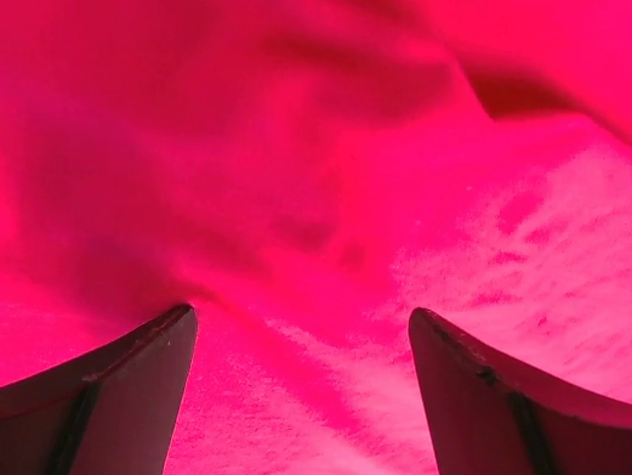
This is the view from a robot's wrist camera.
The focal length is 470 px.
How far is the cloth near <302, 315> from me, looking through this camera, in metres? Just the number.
0.164
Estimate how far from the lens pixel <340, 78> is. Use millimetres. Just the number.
124
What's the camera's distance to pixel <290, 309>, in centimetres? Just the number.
16.0
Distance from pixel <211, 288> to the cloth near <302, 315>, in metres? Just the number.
0.035
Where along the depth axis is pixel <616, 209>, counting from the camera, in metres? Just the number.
0.190
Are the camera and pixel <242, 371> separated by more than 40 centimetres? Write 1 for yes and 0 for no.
0
